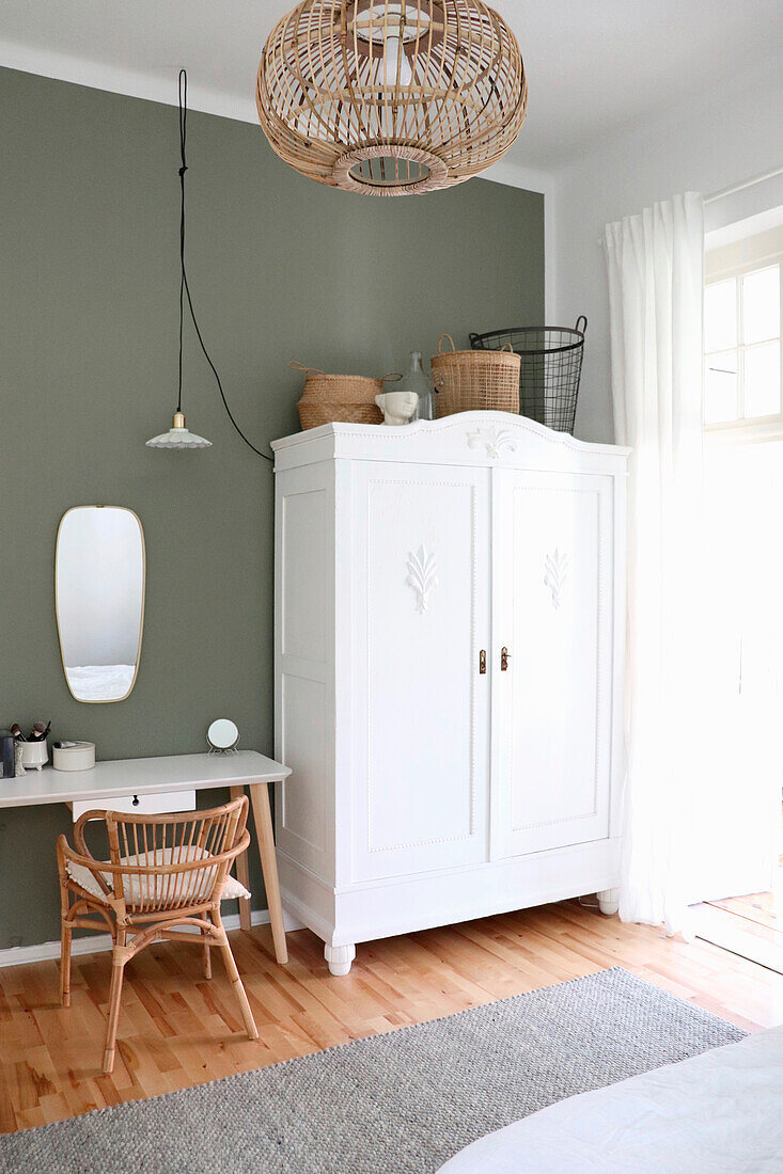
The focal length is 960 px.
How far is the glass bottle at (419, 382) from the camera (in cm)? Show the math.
Edges: (411, 354), (433, 419)
Physical span ≈ 25.3 cm
Span in pixels = √((433 - 411)² + (419 - 354)²) = 69 px
Distance from the camera = focal length × physical span / span in pixels = 960 × 25.3 / 69 = 352.0 cm
